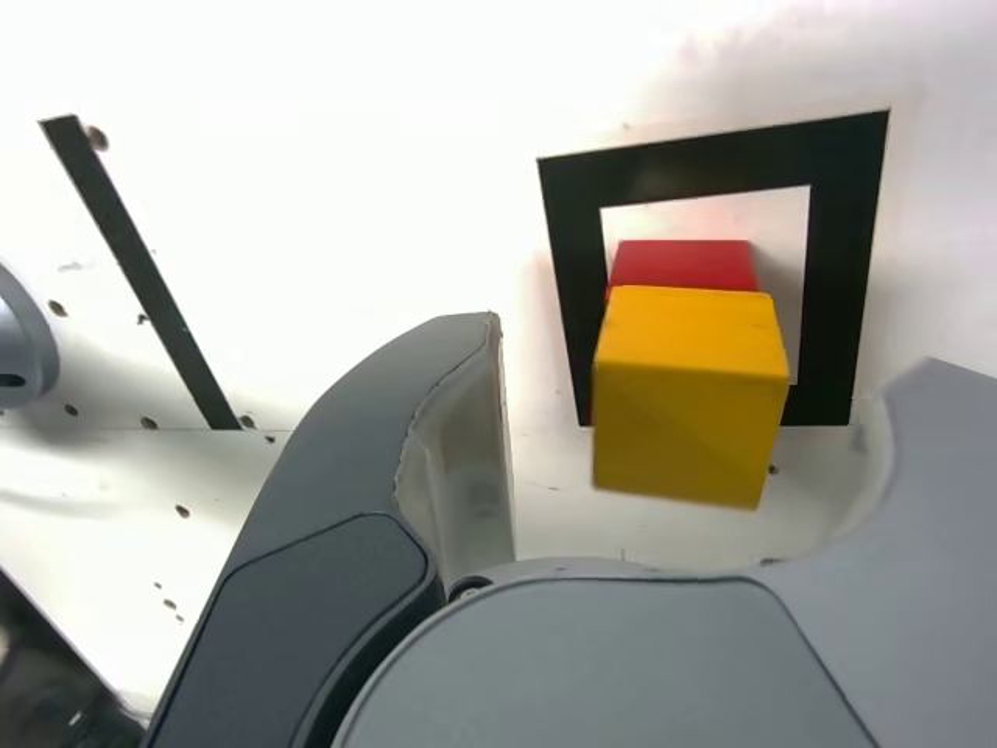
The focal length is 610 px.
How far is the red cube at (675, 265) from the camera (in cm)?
17.2
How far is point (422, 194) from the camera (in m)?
0.21
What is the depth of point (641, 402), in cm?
14.2
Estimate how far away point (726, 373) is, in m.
0.13
